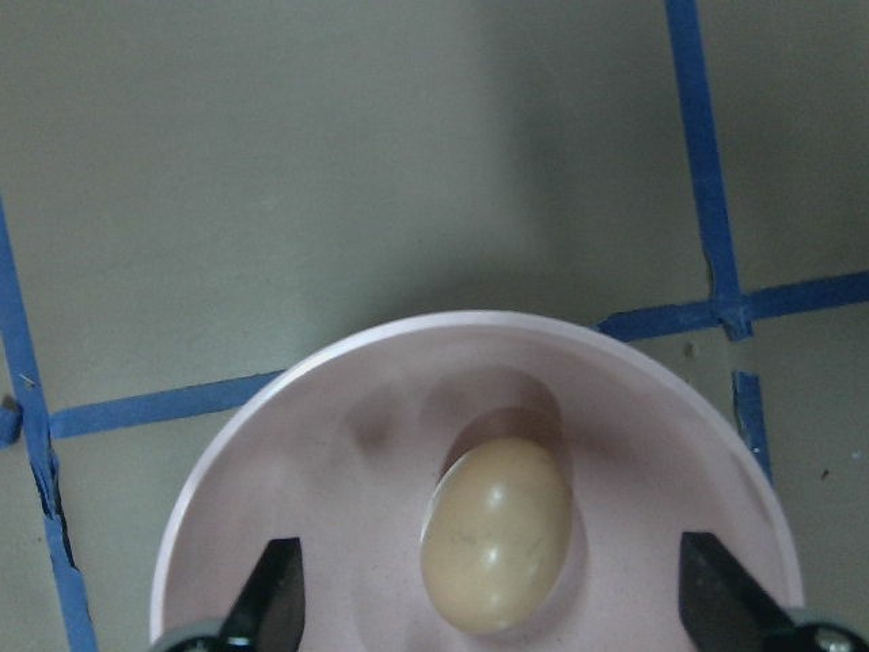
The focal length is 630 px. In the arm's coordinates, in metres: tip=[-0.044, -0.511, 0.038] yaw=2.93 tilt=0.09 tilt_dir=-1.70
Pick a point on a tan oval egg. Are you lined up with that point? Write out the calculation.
Tan oval egg: pixel (496, 533)
Going straight down, the gripper lands at: (483, 529)
Gap right in the picture ≈ 0.004 m
Gap up in the picture ≈ -0.001 m
Picture right, in the arm's axes = (cos(yaw), sin(yaw)) = (cos(2.93), sin(2.93)) = (-0.978, 0.210)
Picture up, in the arm's axes = (-sin(yaw), cos(yaw)) = (-0.210, -0.978)
Move = gap right × picture right + gap up × picture up = 0.004 × (-0.978, 0.210) + (-0.001) × (-0.210, -0.978) = (-0.004, 0.002) m
Goal = tip + move = (-0.044, -0.511) + (-0.004, 0.002) = (-0.048, -0.509) m
Length of the move = √((-0.004)² + 0.002²) = 0.004 m
Lined up (within 0.02 m)? 0.004 < 0.02, so yes
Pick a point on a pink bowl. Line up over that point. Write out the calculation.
Pink bowl: pixel (333, 458)
Going straight down, the gripper lands at: (483, 529)
Gap right in the picture ≈ -0.046 m
Gap up in the picture ≈ 0.017 m
Picture right, in the arm's axes = (cos(yaw), sin(yaw)) = (cos(2.93), sin(2.93)) = (-0.978, 0.210)
Picture up, in the arm's axes = (-sin(yaw), cos(yaw)) = (-0.210, -0.978)
Move = gap right × picture right + gap up × picture up = -0.046 × (-0.978, 0.210) + 0.017 × (-0.210, -0.978) = (0.041, -0.026) m
Goal = tip + move = (-0.044, -0.511) + (0.041, -0.026) = (-0.003, -0.537) m
Length of the move = √(0.041² + (-0.026)²) = 0.049 m
Lined up already (within 0.02 m)? 0.049 ≥ 0.02, so no
